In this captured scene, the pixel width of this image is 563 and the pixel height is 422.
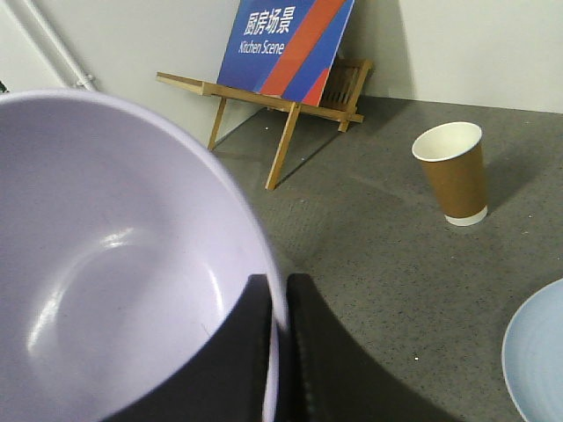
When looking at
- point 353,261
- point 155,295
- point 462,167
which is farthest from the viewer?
point 353,261

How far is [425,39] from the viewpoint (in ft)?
2.878

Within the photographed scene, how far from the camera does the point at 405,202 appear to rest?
0.731 metres

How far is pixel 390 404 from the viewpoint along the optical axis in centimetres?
6.2

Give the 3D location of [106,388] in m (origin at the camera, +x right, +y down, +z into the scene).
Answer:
(-0.066, 0.072, 0.163)

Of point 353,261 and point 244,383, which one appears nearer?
point 244,383

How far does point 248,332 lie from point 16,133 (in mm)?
104

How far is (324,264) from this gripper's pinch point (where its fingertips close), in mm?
584

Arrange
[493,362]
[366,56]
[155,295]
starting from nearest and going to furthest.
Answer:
[155,295], [493,362], [366,56]

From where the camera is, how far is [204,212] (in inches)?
6.21

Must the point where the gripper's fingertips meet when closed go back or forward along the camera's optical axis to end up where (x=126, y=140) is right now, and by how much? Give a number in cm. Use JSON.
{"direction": "forward", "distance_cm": 2.2}

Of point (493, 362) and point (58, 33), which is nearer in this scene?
point (493, 362)

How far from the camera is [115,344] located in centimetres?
16.9

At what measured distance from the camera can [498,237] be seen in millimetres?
587

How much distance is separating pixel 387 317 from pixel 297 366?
512 millimetres

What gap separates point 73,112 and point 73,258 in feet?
0.231

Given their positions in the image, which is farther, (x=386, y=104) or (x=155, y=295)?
(x=386, y=104)

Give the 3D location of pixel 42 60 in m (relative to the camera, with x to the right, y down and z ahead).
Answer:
(-0.590, -0.338, 1.078)

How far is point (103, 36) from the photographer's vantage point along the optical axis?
113.1cm

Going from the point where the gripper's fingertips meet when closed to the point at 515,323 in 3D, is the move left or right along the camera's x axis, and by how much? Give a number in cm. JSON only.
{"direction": "right", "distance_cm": 23.9}

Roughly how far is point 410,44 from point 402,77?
9.5 cm

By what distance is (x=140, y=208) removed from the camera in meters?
0.170

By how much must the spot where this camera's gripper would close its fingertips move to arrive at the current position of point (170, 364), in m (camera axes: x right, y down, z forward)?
(-0.042, 0.033, 0.044)

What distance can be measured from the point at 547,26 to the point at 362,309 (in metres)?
0.514

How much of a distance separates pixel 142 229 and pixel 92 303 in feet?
0.116

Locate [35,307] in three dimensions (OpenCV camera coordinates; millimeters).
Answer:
(-96, 43, 171)

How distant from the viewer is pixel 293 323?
0.094 meters
